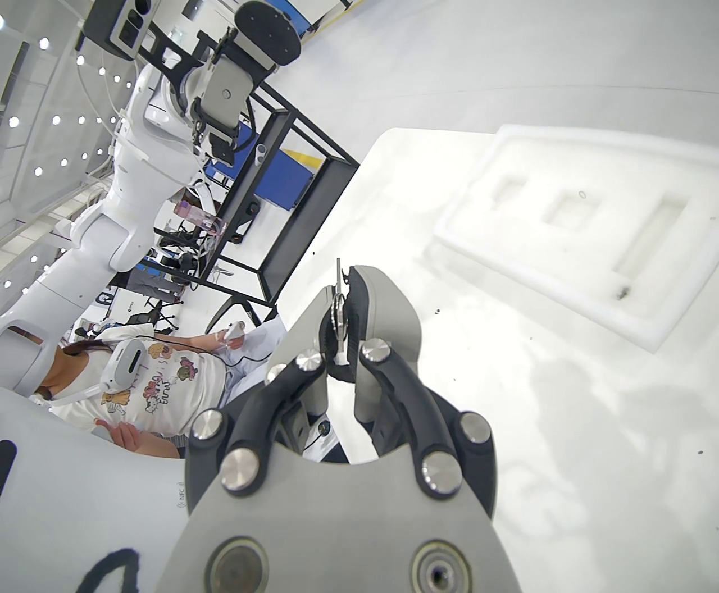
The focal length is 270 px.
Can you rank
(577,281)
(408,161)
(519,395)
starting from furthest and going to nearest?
(408,161)
(519,395)
(577,281)

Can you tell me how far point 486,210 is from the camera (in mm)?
387

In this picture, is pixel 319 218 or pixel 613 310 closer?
pixel 613 310

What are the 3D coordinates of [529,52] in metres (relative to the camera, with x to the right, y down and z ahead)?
(0.914, -1.150, 1.167)

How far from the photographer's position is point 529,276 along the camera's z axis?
0.31 meters

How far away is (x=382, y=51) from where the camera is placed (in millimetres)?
2401

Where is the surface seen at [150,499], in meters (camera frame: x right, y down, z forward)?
(-0.272, 0.299, 0.360)

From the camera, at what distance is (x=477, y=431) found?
6.9 cm

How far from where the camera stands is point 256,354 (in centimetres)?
92.4

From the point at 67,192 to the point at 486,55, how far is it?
662.4cm

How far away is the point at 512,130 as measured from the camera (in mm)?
386

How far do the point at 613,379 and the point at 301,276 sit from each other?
0.68 m

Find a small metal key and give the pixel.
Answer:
(340,281)

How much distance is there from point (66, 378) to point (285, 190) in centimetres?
215.7

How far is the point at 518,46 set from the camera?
4.035 ft

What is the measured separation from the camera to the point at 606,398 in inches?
9.85

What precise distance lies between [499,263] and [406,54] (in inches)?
99.91

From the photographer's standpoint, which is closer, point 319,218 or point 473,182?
point 473,182
